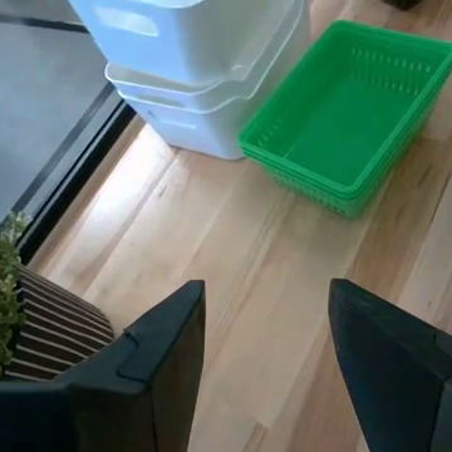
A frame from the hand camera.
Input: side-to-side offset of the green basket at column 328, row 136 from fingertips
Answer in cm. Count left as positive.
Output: -7.9
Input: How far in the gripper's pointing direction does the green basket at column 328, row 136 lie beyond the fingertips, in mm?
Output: 304
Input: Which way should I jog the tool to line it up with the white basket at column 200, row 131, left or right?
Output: left
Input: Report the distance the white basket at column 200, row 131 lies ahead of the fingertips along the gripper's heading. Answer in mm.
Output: 314
